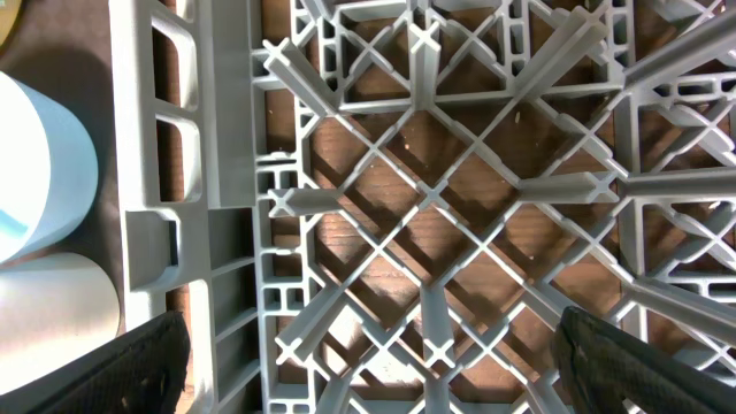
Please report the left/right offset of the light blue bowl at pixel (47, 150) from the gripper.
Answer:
6.7 inches to the left or so.
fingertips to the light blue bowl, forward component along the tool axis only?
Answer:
Still 4.7 inches.
